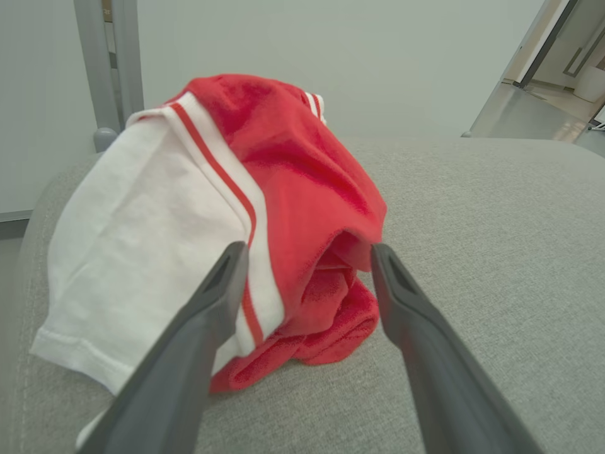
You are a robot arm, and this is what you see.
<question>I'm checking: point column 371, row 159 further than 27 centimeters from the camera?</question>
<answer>Yes</answer>
